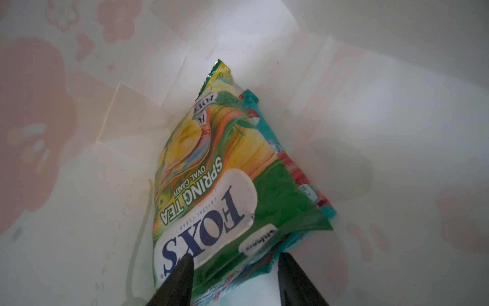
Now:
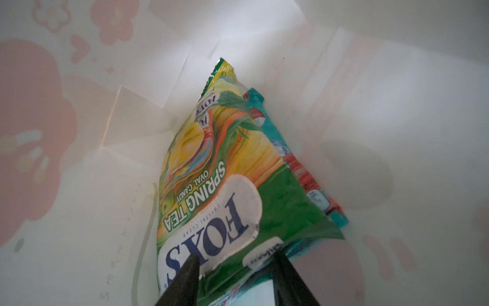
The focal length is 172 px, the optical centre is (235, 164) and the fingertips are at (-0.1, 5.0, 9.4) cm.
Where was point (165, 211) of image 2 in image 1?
[161, 205]
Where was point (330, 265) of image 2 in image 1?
[319, 253]
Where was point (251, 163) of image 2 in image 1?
[247, 158]
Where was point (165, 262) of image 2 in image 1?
[161, 254]
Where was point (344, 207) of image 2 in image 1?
[331, 199]
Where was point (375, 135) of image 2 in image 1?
[357, 135]
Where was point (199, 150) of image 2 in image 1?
[196, 146]
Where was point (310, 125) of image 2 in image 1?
[301, 125]
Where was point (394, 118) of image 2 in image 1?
[373, 120]
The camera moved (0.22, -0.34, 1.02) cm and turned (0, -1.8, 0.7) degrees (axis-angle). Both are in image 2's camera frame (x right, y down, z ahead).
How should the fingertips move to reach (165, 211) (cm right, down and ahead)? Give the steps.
Match in image 1: (161, 205)
Lens distortion: small
With the camera's turn undone = (161, 205) rotated by (0, 1.8, -0.7) degrees = (168, 205)
Shift in y = 205 - 211 = -6 px, too small to triangulate
Depth ≈ 13.5 cm
Right of the camera ≈ -5.5 cm
Down from the camera ≈ 3.4 cm
Offset = (right, down, depth) - fingertips = (-5.5, 3.4, 13.5) - (-0.1, 5.0, 9.4) = (-5.4, -1.6, 4.1) cm
Would the fingertips close on that exact spot? no
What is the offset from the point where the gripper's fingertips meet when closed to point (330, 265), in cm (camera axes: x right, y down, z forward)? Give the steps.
Match in image 1: (319, 253)
Lens distortion: small
With the camera's turn undone = (319, 253) rotated by (0, 1.8, -0.7) degrees = (327, 253)
Shift in y = 253 - 265 = -12 px
Pixels from centre = 253 - 164 = 89 px
Depth = (focal length · move down - pixels from centre · move ahead) / shift = (172 · (-0.34) - 89 · 1.02) / (-12) = (-58.48 - 90.78) / (-12) = -149.26 / (-12) = 12.4 cm
Right of the camera ≈ 6.9 cm
Down from the camera ≈ 6.8 cm
Offset = (right, down, depth) - fingertips = (6.9, 6.8, 12.4) - (-0.1, 5.0, 9.4) = (7.0, 1.8, 3.0) cm
Would the fingertips close on that exact spot? no
